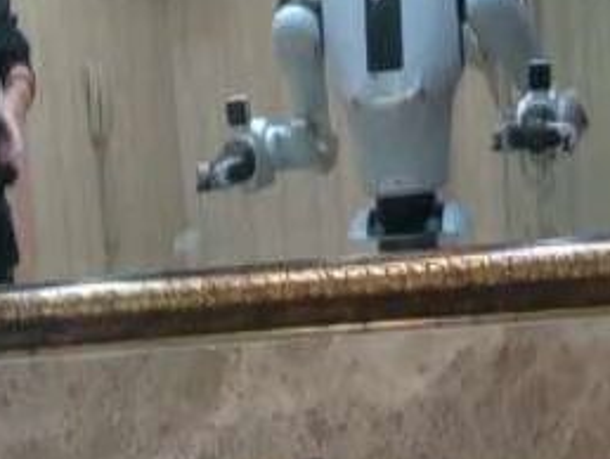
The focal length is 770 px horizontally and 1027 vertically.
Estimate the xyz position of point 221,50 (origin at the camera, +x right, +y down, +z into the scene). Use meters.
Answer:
(-0.285, -0.487, 2.914)

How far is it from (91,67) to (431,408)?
2.262 meters

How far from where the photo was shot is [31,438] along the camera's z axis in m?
0.863

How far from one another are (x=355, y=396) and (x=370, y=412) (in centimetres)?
1.8

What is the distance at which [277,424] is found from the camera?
0.781 meters

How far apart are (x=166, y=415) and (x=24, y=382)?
154 mm

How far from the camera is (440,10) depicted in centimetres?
148.1

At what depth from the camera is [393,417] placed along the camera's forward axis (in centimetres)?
74.6

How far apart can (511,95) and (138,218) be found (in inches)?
68.12

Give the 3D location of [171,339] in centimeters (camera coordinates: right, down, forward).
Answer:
(-12.7, 8.2, 81.1)

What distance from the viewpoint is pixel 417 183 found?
1.499 metres

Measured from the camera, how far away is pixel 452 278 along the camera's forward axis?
0.711 m

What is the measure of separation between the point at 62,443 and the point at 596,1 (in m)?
2.298

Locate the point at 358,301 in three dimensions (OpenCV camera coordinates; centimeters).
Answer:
(5.4, 5.2, 74.6)

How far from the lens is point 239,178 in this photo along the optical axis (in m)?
1.491

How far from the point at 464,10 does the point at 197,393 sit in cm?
91.7

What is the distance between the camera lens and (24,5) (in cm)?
250.8

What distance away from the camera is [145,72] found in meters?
3.002
